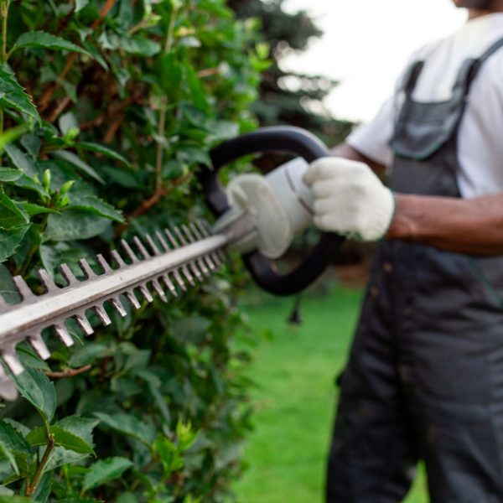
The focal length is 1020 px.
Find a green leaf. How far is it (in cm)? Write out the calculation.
Pixel: (46, 42)
Endpoints: (18, 38), (90, 54)
Size in pixels = √((90 − 18)² + (54 − 38)²) = 74 px
Actual size ≈ 7.5 cm
Depth = focal length × actual size ÷ size in pixels = 1020 × 7.5 ÷ 74 = 103.4 cm
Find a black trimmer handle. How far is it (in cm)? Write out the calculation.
Pixel: (220, 204)
Endpoints: (251, 133), (299, 291)
Size in pixels = √((299 − 251)² + (291 − 133)²) = 165 px
Actual size ≈ 22.2 cm
Depth = focal length × actual size ÷ size in pixels = 1020 × 22.2 ÷ 165 = 137.2 cm
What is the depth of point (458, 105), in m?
1.507
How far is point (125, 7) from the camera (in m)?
1.167
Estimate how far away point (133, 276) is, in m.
0.998
